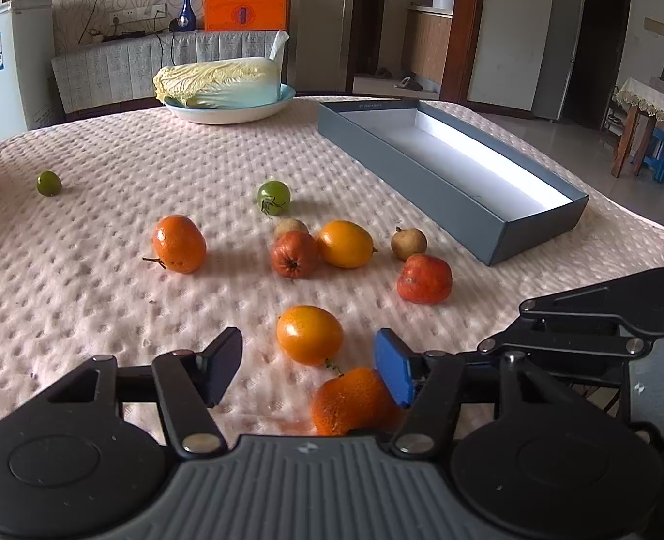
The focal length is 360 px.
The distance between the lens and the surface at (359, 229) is 246 millimeters.
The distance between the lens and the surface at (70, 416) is 56 millimeters.
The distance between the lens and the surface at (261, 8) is 1374 millimeters.
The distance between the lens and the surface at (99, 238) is 252 millimeters.
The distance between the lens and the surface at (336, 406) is 143 millimeters.
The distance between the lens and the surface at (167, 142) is 408 millimeters.
